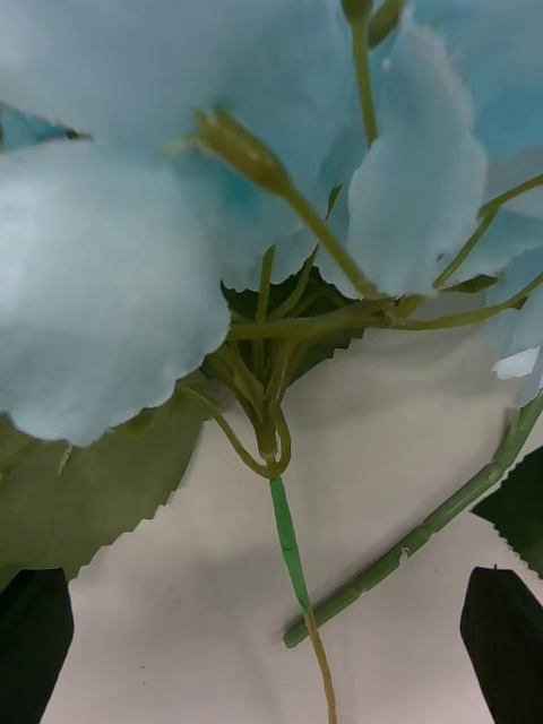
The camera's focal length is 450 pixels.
Camera-to-point <135, 615> range? Answer in a sentence.
=> I'd estimate 14.5 centimetres.
Range to point <86, 651>? Answer in a sentence.
=> It's about 14.5 centimetres away.
Give the depth of point <506, 488> relative to the camera. Answer in a sentence.
=> It's 15.6 centimetres away.
Find how much deeper point <259, 484> is than point <487, 594> in this image. Tell me briefly.
=> 4.6 centimetres.
Find the depth of point <224, 481>. Answer in a sentence.
=> The depth is 13.7 centimetres.
dist point <86, 651> to point <135, 615>? Tell me briefly.
=> Approximately 2.0 centimetres.
